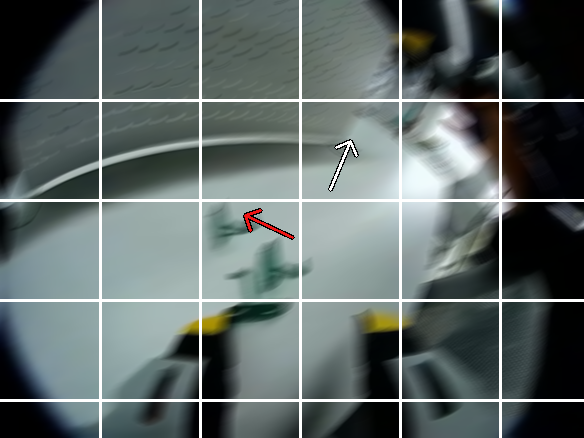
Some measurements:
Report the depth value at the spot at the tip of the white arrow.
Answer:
56.1 centimeters
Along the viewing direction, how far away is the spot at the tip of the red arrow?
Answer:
20.2 centimeters
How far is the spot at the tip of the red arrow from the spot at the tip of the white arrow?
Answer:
49.8 centimeters
